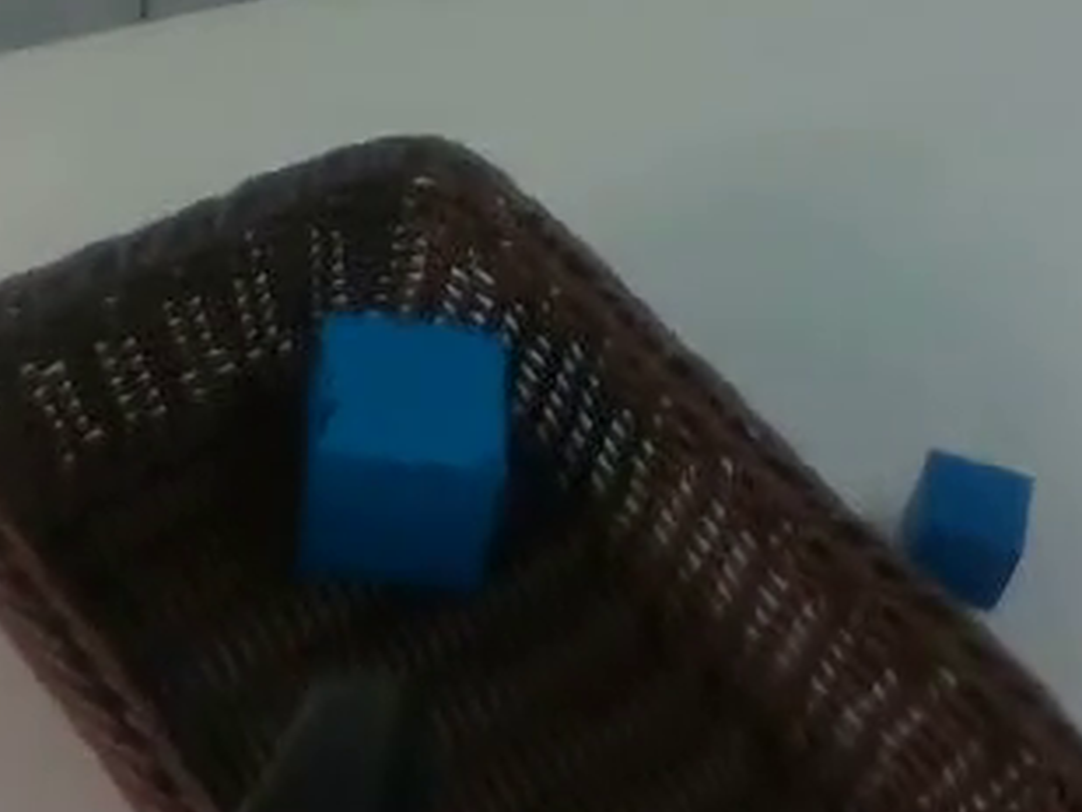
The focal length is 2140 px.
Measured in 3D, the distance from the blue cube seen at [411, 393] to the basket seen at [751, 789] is 13.1 centimetres.
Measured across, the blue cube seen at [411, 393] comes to 4.9 centimetres.
